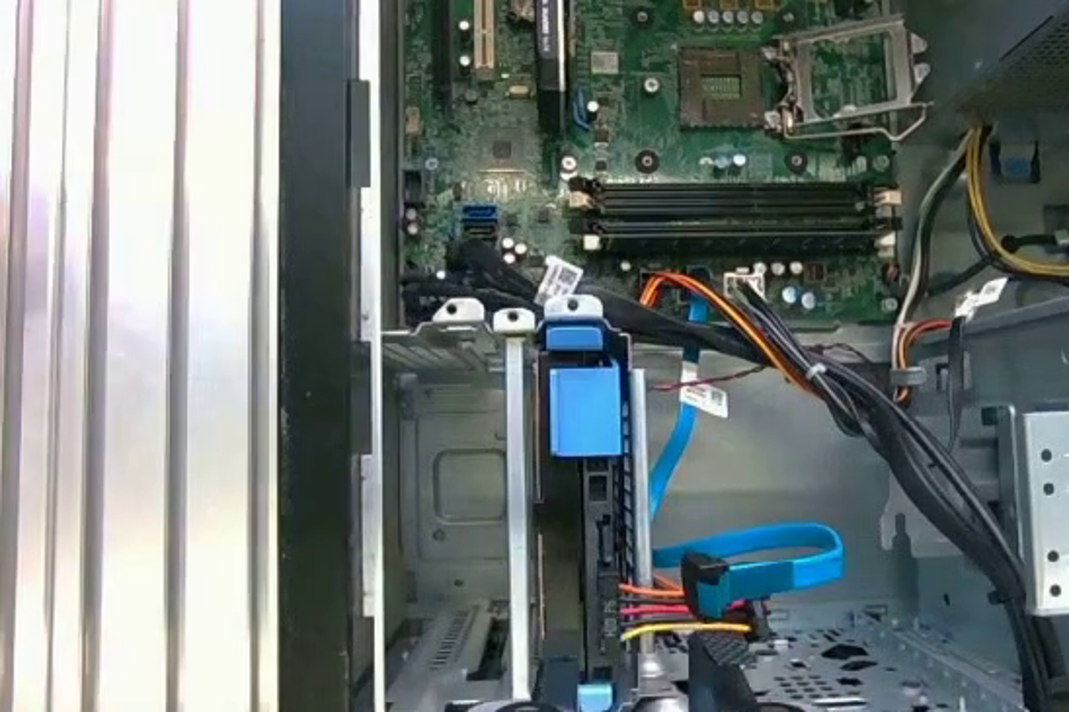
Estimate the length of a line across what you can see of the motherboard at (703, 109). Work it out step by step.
Physical size ~ 24.1 cm
Opposite edges: (406, 109), (908, 109)
Apparent size = 908 - 406 = 502 px
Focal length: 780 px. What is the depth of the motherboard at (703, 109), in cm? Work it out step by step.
Distance = focal length * physical size / apparent size = 780 * 24.1 / 502 = 37.4 cm
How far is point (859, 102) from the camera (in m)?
0.389
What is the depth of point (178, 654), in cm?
36.7
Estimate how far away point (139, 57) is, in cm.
39.2
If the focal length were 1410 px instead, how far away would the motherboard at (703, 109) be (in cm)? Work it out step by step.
Distance = focal length * physical size / apparent size = 1410 * 24.1 / 502 = 67.7 cm
